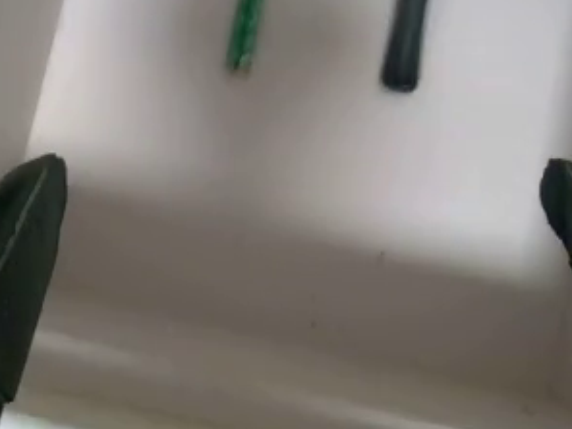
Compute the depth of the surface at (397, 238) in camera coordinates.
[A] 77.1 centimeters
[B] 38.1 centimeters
B
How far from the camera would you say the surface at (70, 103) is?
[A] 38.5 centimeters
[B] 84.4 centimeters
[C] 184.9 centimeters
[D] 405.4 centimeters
A
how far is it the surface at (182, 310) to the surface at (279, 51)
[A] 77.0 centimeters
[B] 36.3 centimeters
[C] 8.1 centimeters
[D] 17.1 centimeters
D
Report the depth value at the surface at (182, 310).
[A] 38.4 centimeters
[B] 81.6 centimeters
A
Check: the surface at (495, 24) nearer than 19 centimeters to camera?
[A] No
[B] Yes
A
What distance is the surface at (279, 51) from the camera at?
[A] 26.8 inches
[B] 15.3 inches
B
